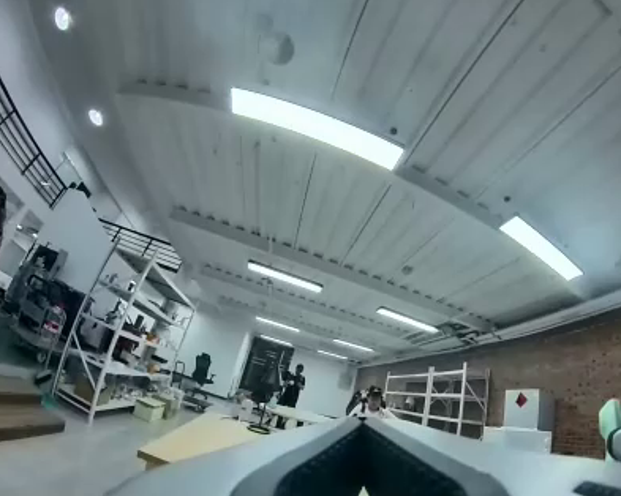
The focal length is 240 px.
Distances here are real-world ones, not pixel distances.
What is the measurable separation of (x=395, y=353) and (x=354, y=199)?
474.6 cm

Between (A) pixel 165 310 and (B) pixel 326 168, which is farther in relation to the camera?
(A) pixel 165 310

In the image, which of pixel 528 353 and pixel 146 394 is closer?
pixel 528 353

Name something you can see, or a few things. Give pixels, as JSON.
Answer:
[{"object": "soap", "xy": [612, 428]}]

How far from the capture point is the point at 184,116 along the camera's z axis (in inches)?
89.78

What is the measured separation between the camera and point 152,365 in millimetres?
3132

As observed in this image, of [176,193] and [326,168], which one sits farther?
[176,193]

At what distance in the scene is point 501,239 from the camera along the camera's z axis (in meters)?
1.906

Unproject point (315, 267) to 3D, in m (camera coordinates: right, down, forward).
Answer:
(0.065, 0.288, 3.561)

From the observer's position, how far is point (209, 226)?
11.866 feet

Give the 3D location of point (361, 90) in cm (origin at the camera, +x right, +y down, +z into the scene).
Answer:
(31.5, -115.5, 162.7)

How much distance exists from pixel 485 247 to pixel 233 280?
4.766 metres

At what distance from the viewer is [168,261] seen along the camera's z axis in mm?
7534

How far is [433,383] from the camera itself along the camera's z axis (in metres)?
4.268

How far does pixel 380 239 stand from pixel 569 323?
315.1cm

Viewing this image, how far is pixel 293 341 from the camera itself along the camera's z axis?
19.178ft

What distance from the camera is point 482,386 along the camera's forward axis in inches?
121.62

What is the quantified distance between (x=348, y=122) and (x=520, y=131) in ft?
4.116
